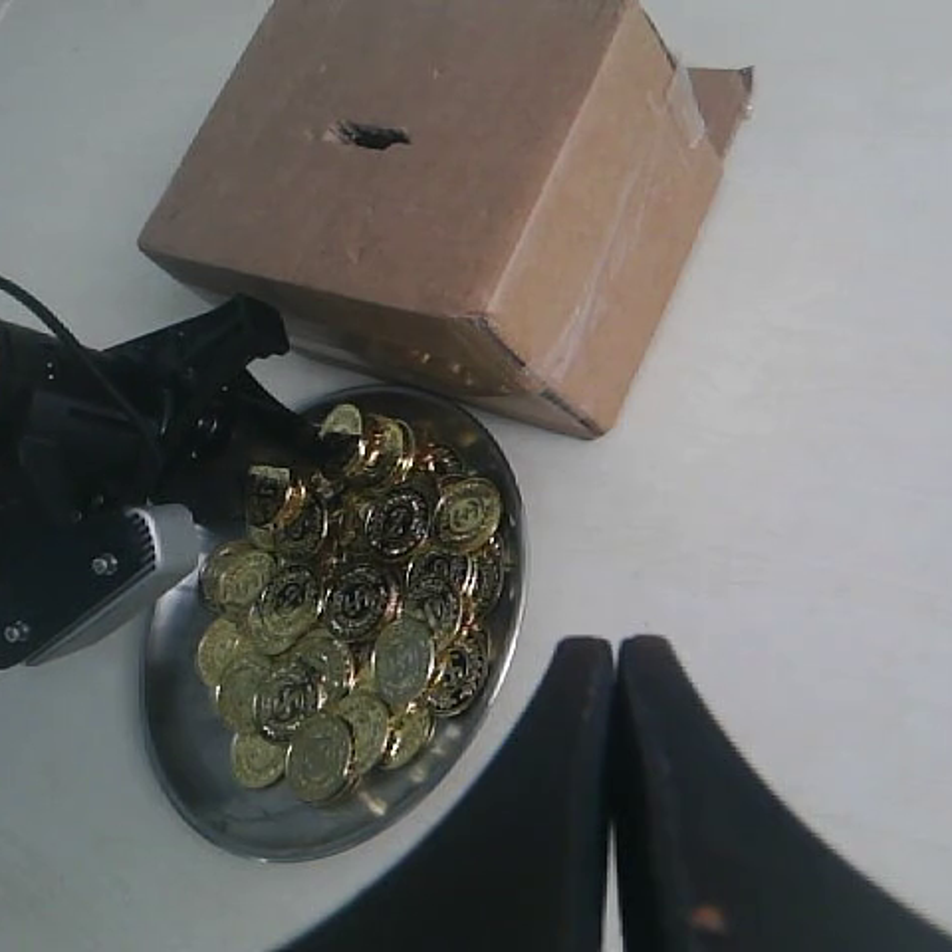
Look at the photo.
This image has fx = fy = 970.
Seen from my wrist camera, is the plate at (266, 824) above or below my line, and how far?
That's 8.6 in down, gripper frame.
Seen from my wrist camera, is the box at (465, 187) above or below my line, and how far?
That's 1.3 in up, gripper frame.
Could you tell me how far to the left or right the box is from the fingers?
About 1.9 in left, I think.
How much more must the gripper move forward for its fingers to be level with the plate?
8.9 in forward.
